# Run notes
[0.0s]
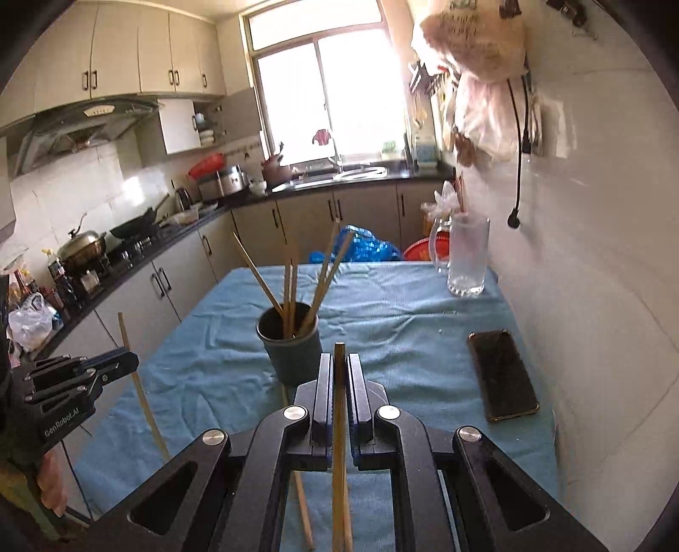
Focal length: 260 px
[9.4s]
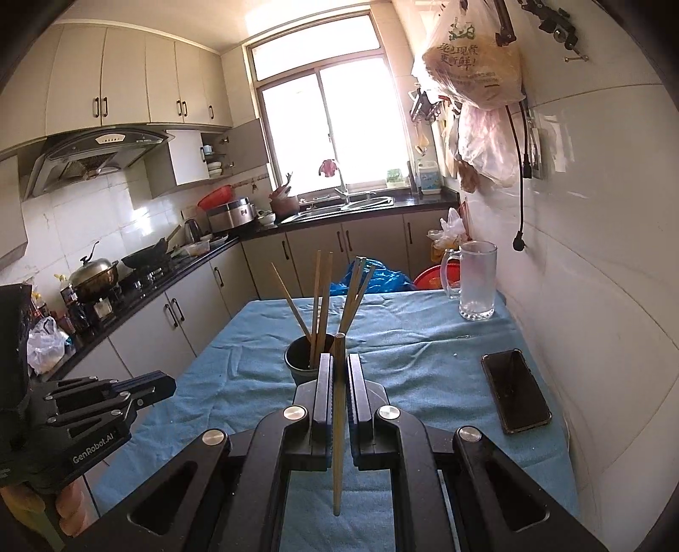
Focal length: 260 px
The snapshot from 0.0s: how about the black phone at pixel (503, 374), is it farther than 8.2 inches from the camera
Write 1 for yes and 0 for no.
1
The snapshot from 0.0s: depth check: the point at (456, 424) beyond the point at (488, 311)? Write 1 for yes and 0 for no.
0
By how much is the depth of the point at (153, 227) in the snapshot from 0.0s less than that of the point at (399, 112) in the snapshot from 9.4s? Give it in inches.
15.3 inches
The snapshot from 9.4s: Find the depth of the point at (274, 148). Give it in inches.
77.0 inches
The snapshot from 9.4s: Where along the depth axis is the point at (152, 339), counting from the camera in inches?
38.2 inches
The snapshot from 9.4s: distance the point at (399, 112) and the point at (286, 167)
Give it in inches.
41.6 inches
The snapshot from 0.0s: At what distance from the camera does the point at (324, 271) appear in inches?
11.8 inches
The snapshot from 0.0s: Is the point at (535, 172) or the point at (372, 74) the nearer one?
The point at (535, 172)
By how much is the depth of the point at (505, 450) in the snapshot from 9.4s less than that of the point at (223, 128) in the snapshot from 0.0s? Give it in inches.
60.4 inches
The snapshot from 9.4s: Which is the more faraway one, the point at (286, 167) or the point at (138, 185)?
The point at (286, 167)
